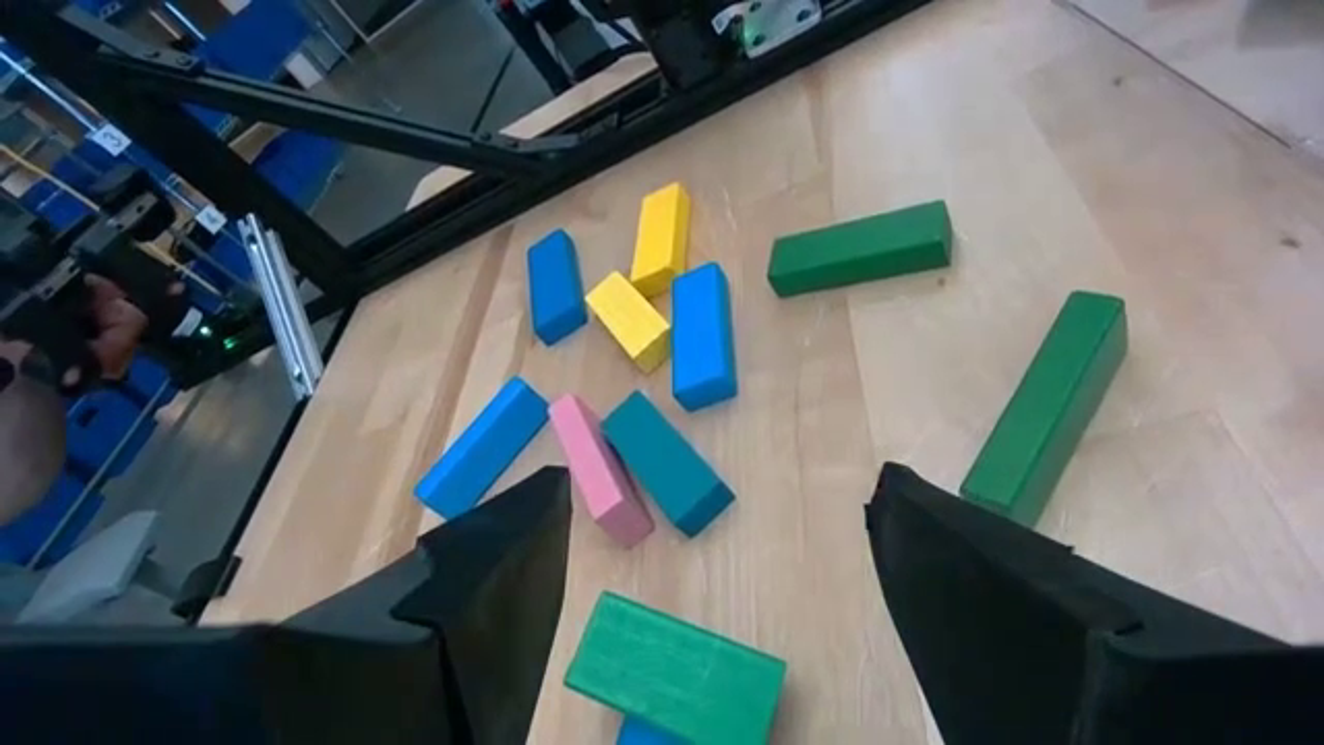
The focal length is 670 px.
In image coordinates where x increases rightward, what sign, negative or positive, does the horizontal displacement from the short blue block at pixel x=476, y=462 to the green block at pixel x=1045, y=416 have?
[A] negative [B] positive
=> B
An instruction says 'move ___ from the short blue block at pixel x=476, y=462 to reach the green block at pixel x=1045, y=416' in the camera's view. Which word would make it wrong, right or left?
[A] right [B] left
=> B
